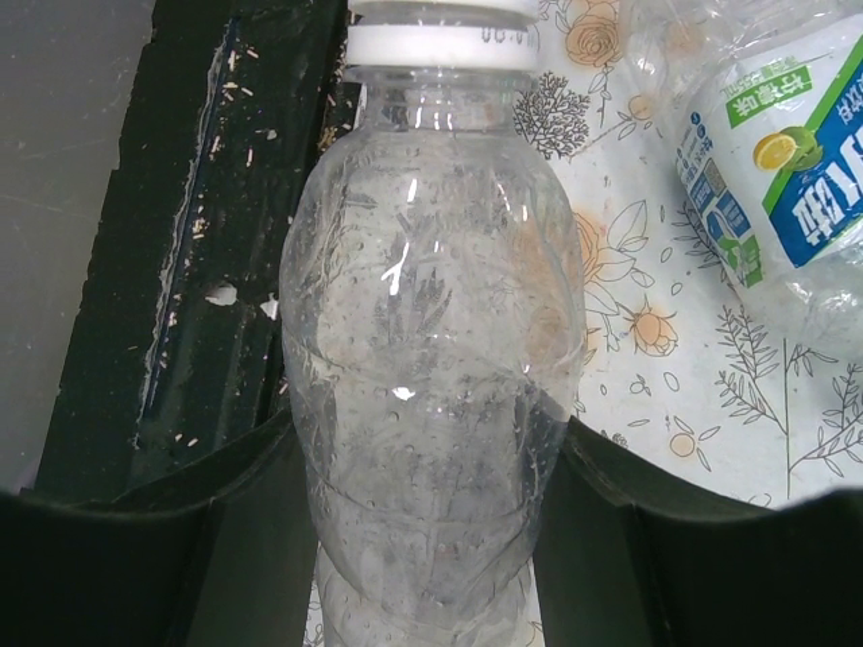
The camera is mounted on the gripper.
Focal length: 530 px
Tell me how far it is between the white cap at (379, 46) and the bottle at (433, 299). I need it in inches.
1.5 in
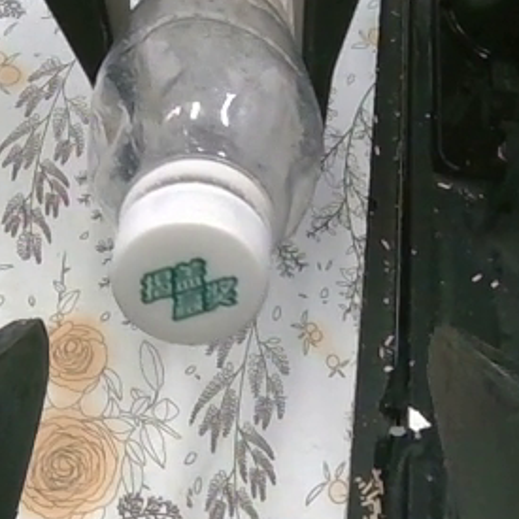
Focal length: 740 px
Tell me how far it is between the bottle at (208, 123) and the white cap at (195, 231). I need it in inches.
1.5 in
